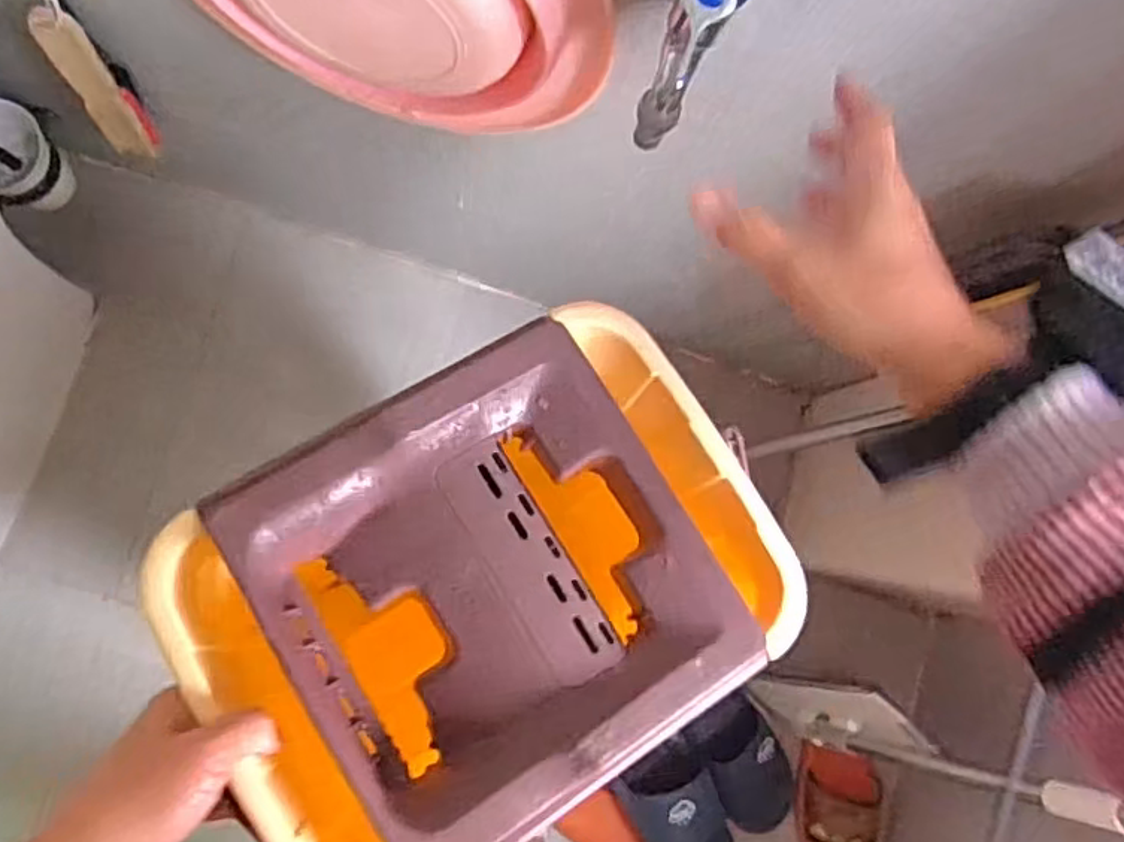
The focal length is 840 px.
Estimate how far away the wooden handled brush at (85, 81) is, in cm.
76.5
